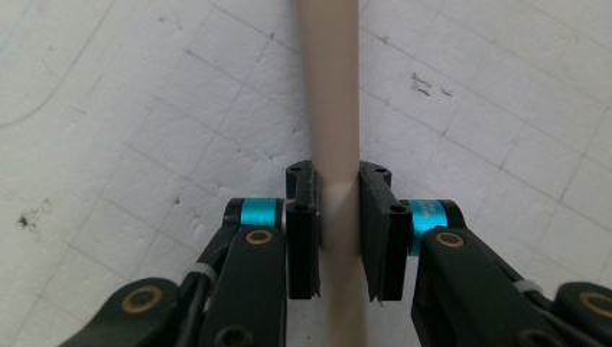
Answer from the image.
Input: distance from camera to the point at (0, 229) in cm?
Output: Close to 11 centimetres.
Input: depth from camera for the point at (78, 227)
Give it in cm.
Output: About 11 centimetres from the camera.
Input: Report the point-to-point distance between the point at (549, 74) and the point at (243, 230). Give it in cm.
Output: The distance is about 12 centimetres.
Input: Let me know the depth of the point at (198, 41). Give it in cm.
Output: 11 centimetres, roughly.
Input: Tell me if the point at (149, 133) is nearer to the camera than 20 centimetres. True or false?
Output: True
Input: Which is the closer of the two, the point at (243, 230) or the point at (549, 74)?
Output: the point at (243, 230)
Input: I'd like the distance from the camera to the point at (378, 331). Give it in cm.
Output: Maybe 10 centimetres.
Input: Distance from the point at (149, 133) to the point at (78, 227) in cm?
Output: That's roughly 4 centimetres.
